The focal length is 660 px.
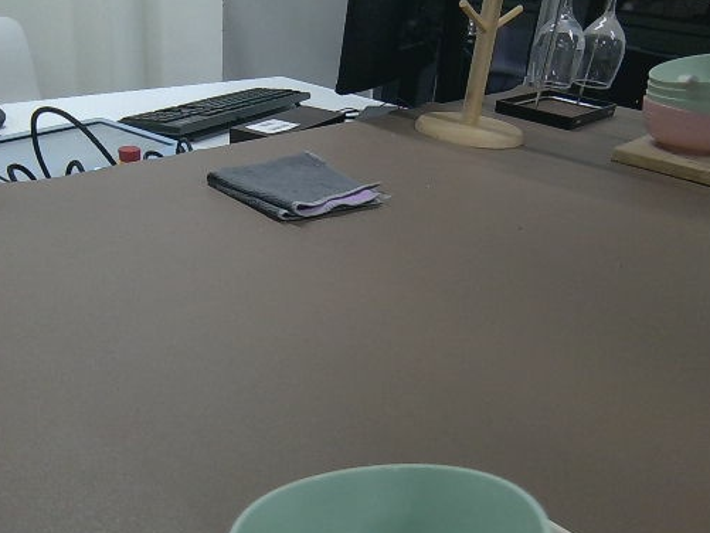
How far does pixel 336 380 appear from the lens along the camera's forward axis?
35.5 cm

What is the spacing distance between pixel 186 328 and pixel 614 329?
278mm

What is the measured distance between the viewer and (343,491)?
17.0cm

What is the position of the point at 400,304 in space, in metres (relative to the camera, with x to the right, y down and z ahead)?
(0.030, 0.025, 0.444)

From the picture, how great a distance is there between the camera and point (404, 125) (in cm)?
92.7

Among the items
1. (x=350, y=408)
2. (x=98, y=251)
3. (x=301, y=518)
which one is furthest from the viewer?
(x=98, y=251)

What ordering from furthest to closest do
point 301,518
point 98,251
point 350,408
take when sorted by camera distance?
point 98,251, point 350,408, point 301,518

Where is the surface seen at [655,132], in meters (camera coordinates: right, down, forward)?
(0.394, -0.175, 0.878)

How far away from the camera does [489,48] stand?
877 millimetres

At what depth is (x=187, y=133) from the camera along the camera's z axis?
1102 mm

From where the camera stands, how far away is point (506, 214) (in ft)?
2.072

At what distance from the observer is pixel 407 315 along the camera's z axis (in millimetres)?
430

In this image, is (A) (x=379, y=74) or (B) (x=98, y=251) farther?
(A) (x=379, y=74)

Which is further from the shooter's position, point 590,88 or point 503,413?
point 590,88

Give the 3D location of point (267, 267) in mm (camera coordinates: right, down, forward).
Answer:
(-63, 1, 472)

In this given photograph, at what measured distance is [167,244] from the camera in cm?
48.9

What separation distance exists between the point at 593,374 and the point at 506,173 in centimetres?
40.9

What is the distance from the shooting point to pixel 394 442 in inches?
12.29

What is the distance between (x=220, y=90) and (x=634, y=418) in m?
1.337

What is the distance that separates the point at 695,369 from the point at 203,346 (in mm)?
297

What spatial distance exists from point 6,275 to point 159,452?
0.672 feet

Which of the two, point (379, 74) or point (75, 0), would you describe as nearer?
point (379, 74)

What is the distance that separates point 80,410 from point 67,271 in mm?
154
